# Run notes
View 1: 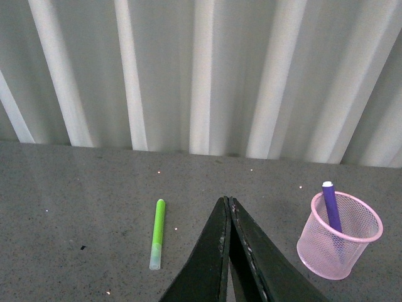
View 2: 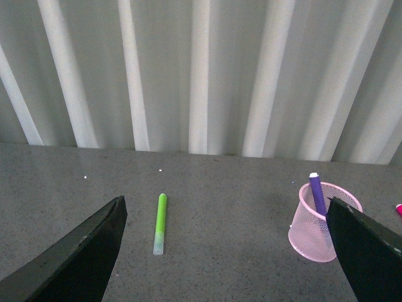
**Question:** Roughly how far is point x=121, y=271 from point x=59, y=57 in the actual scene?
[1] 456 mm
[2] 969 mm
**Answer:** 1

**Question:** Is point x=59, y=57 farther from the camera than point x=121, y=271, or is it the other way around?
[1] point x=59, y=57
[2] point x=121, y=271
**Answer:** 1

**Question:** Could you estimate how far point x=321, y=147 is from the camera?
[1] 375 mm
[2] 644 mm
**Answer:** 2

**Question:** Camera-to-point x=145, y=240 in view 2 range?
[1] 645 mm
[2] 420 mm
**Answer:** 2

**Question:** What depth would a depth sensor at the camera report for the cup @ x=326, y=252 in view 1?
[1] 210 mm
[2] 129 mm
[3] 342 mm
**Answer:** 3

